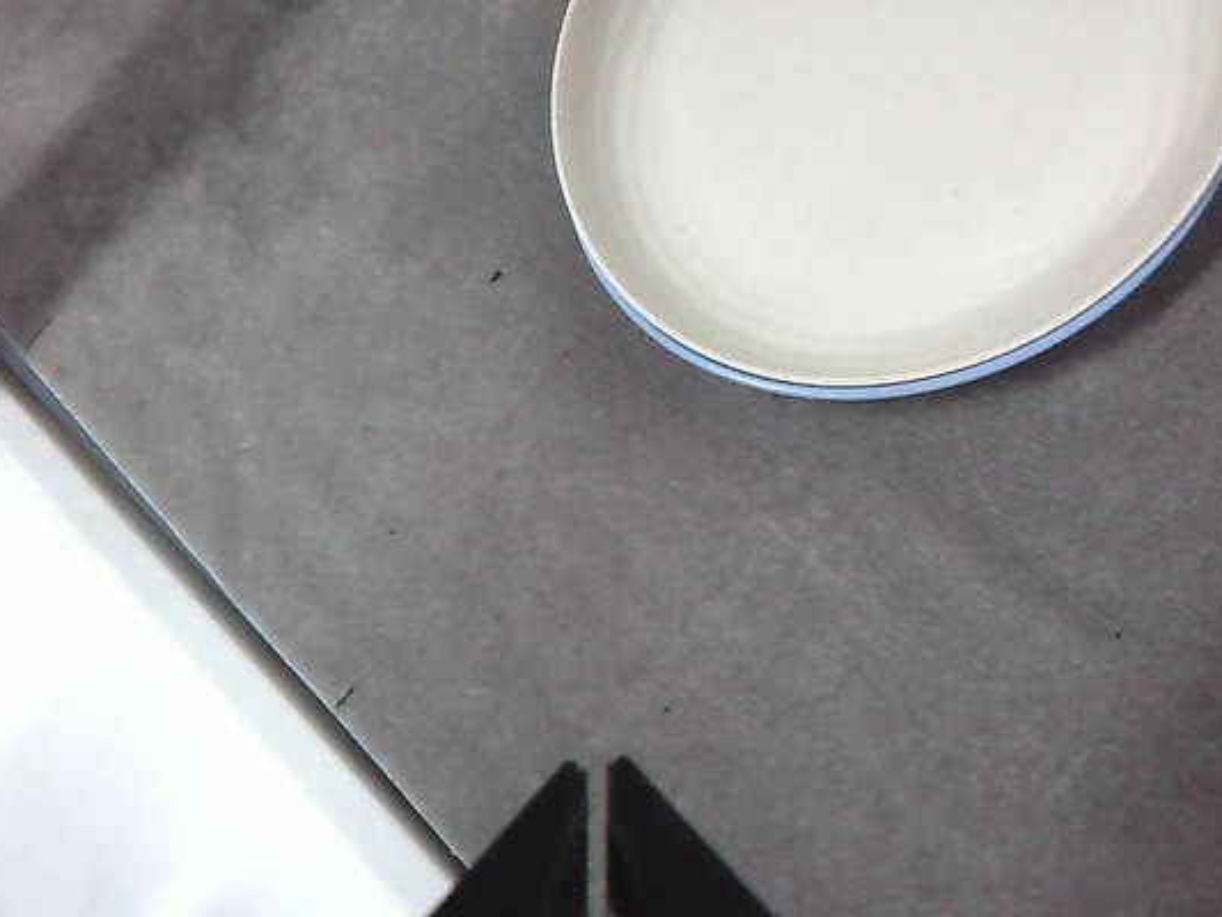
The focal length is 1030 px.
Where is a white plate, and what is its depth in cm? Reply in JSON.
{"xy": [895, 161], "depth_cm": 32.3}
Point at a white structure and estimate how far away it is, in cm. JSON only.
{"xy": [47, 755], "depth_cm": 38.6}
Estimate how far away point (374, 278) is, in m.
0.389
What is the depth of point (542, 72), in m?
0.384
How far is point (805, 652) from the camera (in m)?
0.308
